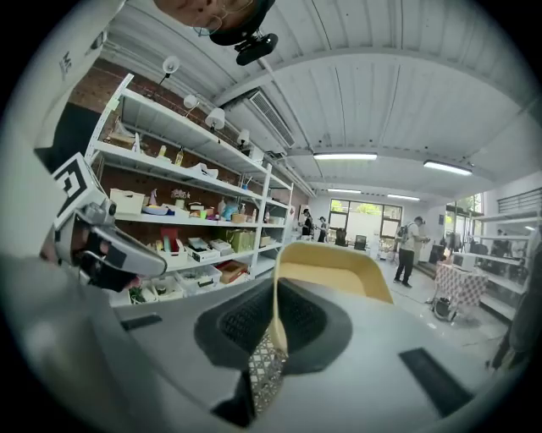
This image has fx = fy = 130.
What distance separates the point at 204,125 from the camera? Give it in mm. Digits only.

1556

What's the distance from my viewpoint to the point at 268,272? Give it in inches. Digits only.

97.6

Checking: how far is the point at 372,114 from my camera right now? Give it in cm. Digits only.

135.3

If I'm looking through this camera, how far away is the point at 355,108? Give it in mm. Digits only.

1377

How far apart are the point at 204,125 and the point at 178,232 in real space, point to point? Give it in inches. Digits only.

63.2

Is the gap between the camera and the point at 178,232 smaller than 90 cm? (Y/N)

N

